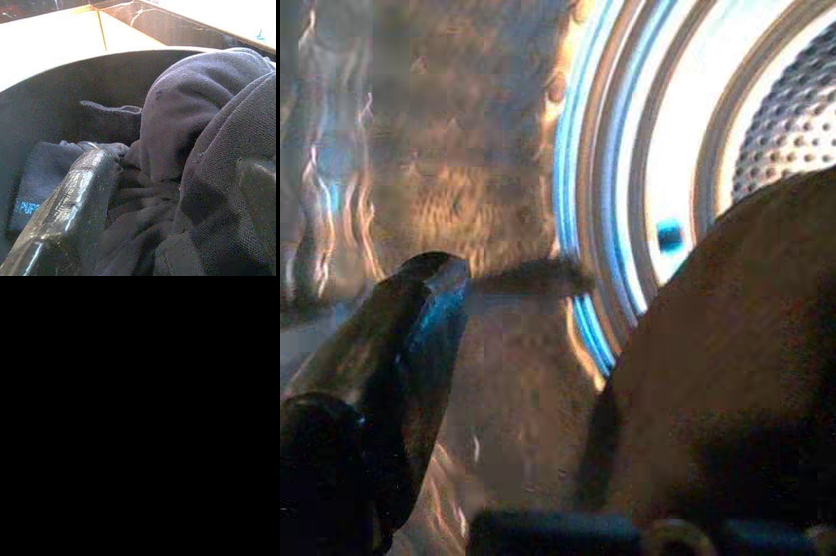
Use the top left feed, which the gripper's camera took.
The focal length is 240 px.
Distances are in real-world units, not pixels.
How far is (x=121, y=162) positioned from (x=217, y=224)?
0.16 metres

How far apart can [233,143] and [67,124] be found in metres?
0.21

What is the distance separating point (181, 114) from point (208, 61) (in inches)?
1.87

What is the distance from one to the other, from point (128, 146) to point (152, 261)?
151 mm

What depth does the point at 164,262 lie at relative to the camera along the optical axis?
0.423 ft

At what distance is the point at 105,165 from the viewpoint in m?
0.09

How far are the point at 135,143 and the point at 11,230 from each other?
0.14 metres

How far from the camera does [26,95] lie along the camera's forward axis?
0.23 meters

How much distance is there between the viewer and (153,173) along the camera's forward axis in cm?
19.6

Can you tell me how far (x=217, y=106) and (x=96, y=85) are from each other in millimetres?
150

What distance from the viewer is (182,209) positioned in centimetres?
13.4

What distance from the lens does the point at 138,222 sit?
175 millimetres

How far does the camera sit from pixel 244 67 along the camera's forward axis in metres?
0.16

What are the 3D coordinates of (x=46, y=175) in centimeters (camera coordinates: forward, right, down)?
(24.0, -9.0, 3.7)

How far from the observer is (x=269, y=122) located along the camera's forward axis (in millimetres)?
105

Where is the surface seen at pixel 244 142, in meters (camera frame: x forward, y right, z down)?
(0.107, 0.050, 0.002)

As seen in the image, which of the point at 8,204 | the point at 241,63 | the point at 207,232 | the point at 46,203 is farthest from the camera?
the point at 8,204

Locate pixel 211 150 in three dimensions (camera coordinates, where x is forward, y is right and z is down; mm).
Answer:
(117, 37, 6)

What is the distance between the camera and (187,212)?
0.430 feet

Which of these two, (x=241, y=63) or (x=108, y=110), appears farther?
(x=108, y=110)

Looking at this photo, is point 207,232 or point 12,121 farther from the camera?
point 12,121

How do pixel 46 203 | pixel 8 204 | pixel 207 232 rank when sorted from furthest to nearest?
pixel 8 204
pixel 207 232
pixel 46 203

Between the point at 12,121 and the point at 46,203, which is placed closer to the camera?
the point at 46,203
